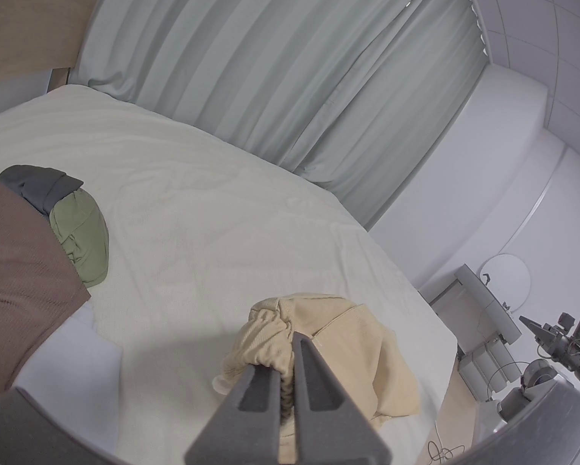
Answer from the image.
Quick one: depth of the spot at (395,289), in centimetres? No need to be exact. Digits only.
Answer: 77
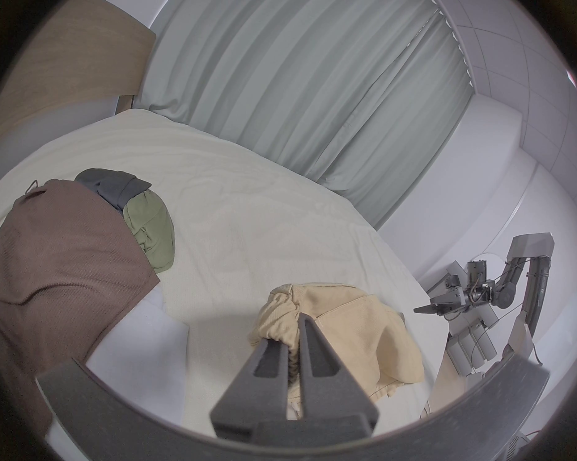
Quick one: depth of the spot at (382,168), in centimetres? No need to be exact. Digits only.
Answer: 144
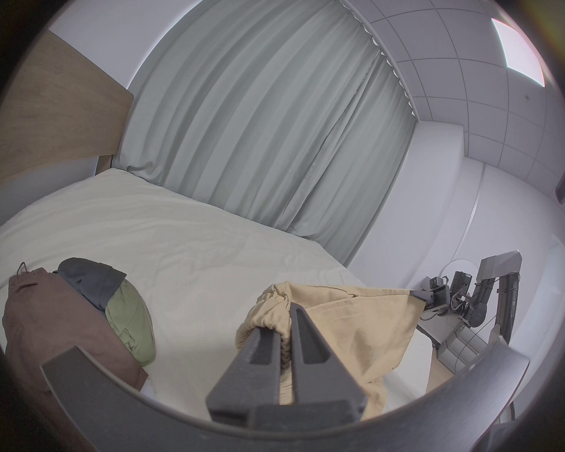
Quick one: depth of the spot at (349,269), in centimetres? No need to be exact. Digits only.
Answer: 210
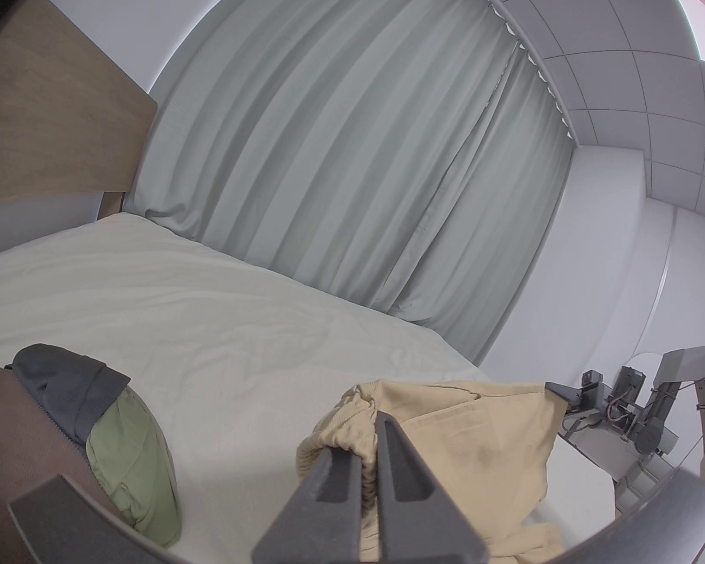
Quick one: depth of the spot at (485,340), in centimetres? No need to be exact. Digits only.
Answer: 183
